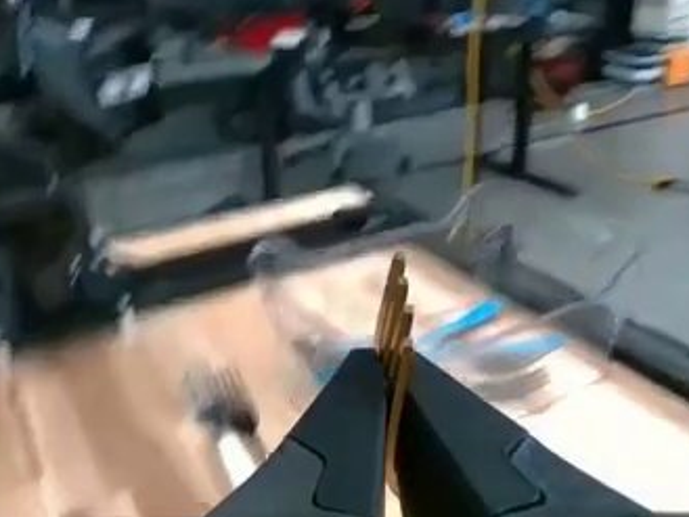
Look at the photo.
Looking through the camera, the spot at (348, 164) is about 361.6 centimeters away.
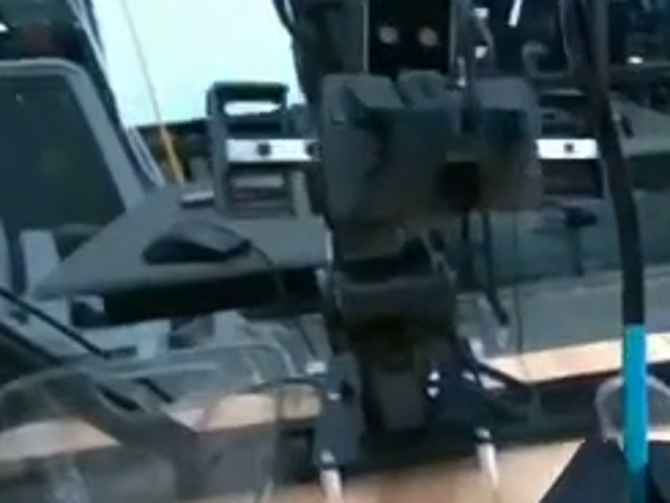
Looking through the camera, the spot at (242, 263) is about 102.7 centimeters away.
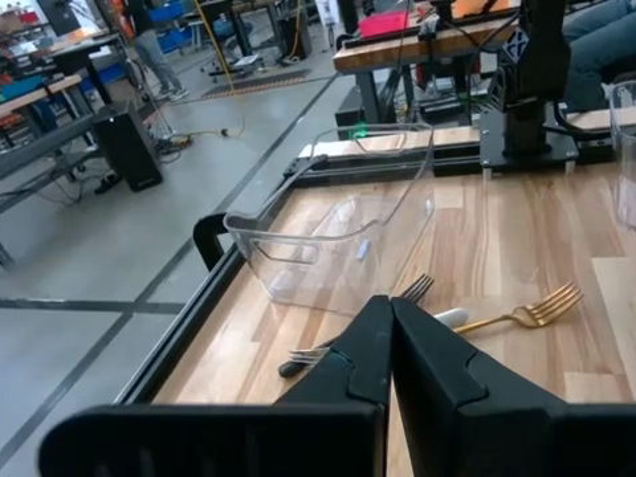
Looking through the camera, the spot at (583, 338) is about 34.2 centimeters away.
